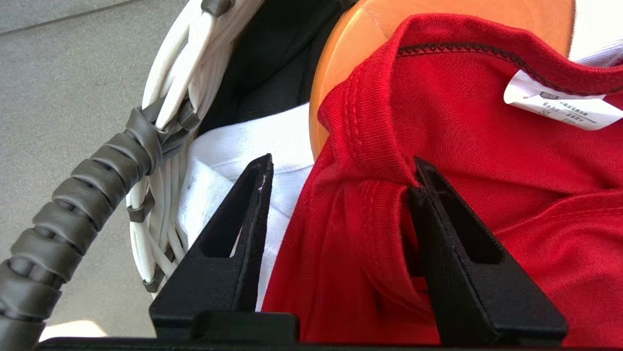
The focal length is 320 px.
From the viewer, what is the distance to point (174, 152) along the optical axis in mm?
118

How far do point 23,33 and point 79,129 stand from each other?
10.7 cm

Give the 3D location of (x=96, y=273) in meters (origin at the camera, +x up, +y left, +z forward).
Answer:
(-0.144, 0.328, 0.480)

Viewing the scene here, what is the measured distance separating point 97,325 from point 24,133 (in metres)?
0.344

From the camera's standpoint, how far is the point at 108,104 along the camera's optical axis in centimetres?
38.0

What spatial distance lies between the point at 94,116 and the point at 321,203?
37.6cm

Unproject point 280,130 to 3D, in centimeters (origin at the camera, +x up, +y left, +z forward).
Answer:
(2.1, 1.3, 13.8)

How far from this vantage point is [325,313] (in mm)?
131

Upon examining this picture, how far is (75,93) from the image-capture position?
0.363m

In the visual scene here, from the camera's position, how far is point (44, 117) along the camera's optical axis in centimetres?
36.2

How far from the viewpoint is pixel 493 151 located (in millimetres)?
143

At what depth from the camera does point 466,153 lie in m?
0.141

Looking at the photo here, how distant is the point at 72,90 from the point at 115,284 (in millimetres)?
306

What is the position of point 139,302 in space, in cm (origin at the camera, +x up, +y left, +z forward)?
(-20.9, 29.1, 53.4)

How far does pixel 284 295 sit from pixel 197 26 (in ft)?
0.355

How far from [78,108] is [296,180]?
36.4 centimetres

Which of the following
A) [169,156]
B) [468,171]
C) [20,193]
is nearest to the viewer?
[169,156]

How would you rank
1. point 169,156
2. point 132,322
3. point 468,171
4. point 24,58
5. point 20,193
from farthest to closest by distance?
1. point 132,322
2. point 20,193
3. point 24,58
4. point 468,171
5. point 169,156

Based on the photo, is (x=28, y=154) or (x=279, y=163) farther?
(x=28, y=154)

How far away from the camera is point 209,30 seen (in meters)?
0.096

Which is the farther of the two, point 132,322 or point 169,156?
point 132,322

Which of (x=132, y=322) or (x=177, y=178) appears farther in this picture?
(x=132, y=322)

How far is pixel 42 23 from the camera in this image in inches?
12.73
